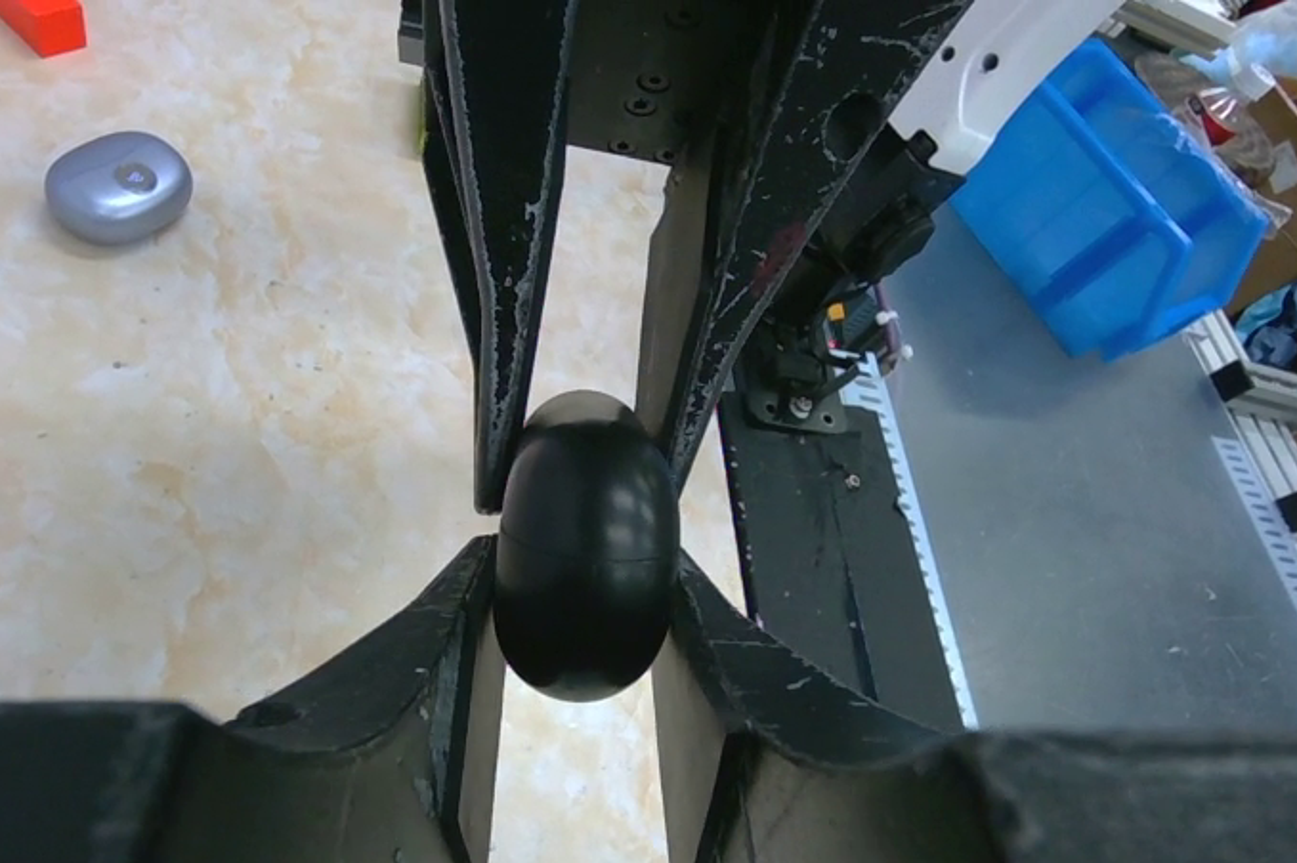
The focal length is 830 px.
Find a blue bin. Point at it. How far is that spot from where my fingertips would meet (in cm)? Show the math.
Where the fingertips would meet: at (574, 566), depth ≈ 14.9 cm
Blue bin: at (1116, 224), depth ≈ 58.0 cm
Ahead = object depth − fingertip depth = 58.0 − 14.9 = 43.1 cm
Right of the fingertips ≈ 38.5 cm
Down from the fingertips ≈ -18.6 cm
Distance = √(ahead² + right² + down²) = √(43.1² + 38.5² + (-18.6)²) = 60.7 cm
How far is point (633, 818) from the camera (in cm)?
34.5
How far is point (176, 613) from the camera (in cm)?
31.6
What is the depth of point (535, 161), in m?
0.12
